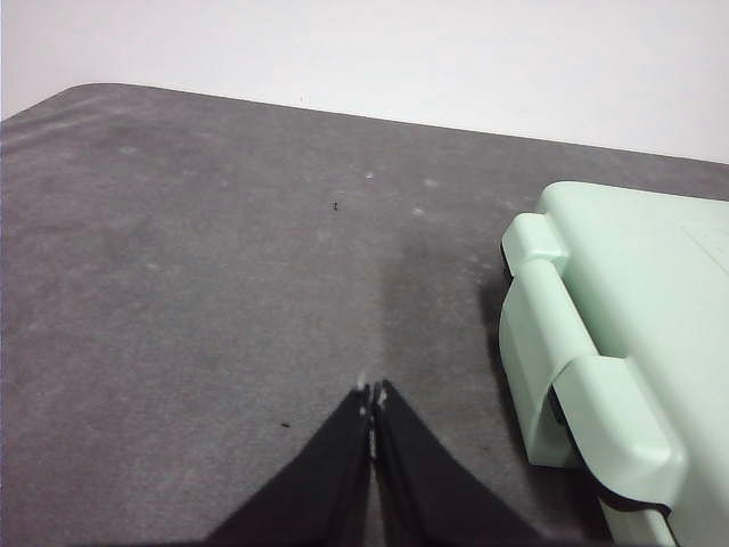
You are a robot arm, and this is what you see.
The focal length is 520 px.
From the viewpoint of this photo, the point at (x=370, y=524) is 22 cm away.
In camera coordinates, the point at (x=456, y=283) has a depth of 38 cm.
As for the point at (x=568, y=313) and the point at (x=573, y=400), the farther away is the point at (x=568, y=313).
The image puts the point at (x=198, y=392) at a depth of 26 cm.
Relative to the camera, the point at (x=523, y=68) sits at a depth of 65 cm.
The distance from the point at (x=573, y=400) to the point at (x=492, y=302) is 17 cm.
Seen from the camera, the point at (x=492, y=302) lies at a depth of 36 cm.
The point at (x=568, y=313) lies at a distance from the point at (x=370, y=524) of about 13 cm.
